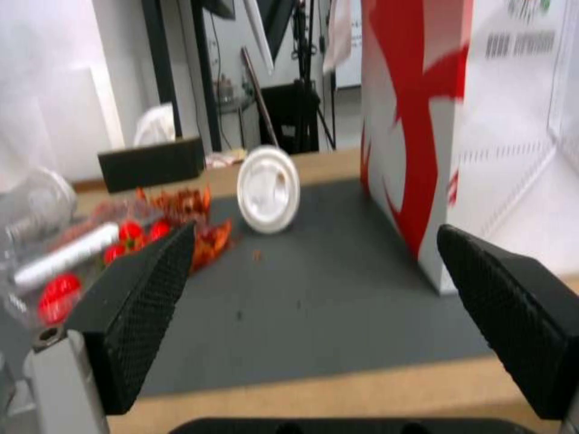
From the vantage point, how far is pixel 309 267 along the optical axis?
1.141 ft

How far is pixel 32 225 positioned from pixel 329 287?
0.517 m

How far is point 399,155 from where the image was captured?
0.324m

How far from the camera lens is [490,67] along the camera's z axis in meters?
0.222

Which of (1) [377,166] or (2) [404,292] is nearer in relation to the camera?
(2) [404,292]

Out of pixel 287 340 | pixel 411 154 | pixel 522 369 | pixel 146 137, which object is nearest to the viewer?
pixel 522 369

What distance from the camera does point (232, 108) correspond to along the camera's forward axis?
1873 millimetres

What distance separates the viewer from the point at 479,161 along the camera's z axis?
23.9cm

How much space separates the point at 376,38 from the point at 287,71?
8.277ft

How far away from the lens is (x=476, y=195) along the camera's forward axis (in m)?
0.247

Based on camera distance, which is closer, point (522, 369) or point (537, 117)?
point (522, 369)

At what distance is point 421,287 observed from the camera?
29.1cm

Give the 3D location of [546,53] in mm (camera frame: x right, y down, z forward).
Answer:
(196, -95, 223)

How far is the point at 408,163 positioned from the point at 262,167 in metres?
0.202

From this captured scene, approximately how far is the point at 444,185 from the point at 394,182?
0.329 ft

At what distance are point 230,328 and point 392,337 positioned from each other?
0.490 feet

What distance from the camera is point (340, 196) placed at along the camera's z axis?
51.2 centimetres

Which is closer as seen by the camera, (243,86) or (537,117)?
(537,117)

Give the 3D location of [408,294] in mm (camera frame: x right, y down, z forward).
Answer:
(114, 57, 286)

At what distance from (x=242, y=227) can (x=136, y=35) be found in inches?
29.35

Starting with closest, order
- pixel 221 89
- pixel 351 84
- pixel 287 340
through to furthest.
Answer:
pixel 287 340
pixel 221 89
pixel 351 84

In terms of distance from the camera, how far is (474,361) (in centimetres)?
21.8

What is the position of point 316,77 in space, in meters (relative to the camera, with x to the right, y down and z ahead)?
(0.214, -0.931, 2.578)
